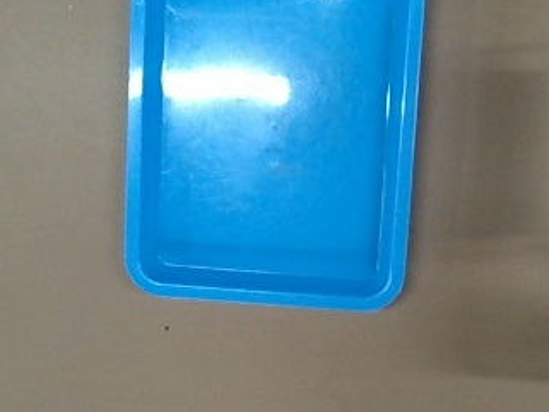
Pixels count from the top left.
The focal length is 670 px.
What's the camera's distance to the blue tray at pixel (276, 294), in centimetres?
around 62.6 centimetres
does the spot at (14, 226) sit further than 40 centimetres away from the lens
yes
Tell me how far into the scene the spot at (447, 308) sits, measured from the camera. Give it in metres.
around 0.631 metres
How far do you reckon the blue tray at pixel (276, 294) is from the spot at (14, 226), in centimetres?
around 27.3 centimetres
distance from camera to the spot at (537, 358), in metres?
around 0.625 metres
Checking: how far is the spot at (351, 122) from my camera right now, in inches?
around 24.6 inches
